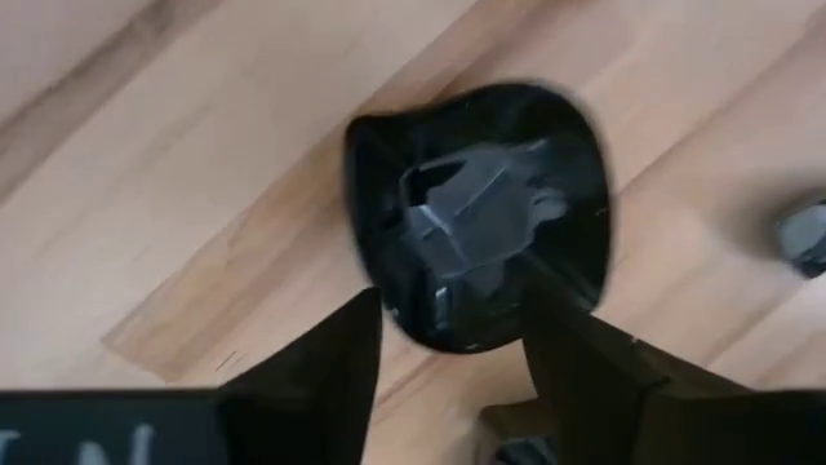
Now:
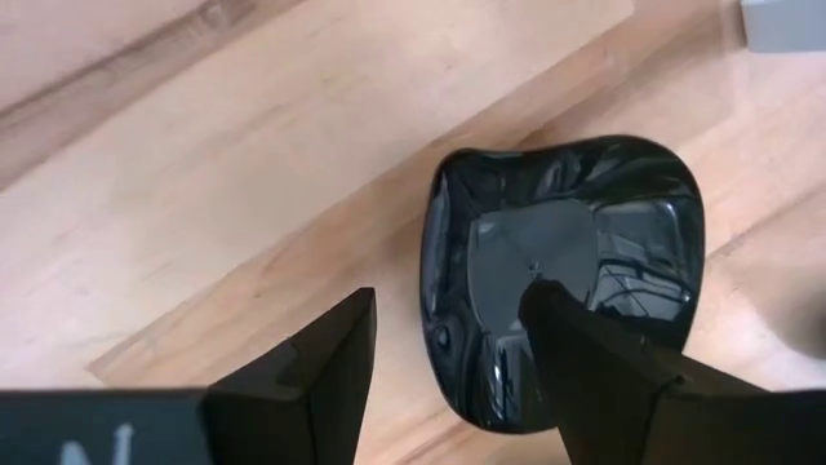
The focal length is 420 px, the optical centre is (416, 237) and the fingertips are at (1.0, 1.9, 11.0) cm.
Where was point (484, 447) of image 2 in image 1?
[460, 372]
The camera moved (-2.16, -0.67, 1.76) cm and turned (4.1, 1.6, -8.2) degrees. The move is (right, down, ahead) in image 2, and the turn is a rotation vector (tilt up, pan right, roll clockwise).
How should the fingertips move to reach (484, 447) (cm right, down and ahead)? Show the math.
Same point in image 1: (460, 372)
Lens distortion: small
Without the rotation = (460, 372) rotated by (-4.1, -1.6, 8.2) degrees = (427, 410)
Disparity in x = 427 - 484 = -57 px
Pixels from centre = 427 - 416 = 11 px
Depth = (focal length × move right - pixels from centre × move ahead) / disparity = (420 × (-2.16) - 11 × 1.76) / (-57) = (-907.2 - 19.36) / (-57) = -926.56 / (-57) = 16.3 cm
Right of the camera = (x - centre x) × depth / focal length = (484 - 416) × 16.3 / 420 = 2.6 cm
Down from the camera = (y - centre y) × depth / focal length = (447 - 237) × 16.3 / 420 = 8.2 cm
Offset = (right, down, depth) - fingertips = (2.6, 8.2, 16.3) - (1.0, 1.9, 11.0) = (1.6, 6.3, 5.3) cm
Would the fingertips close on that exact spot? no
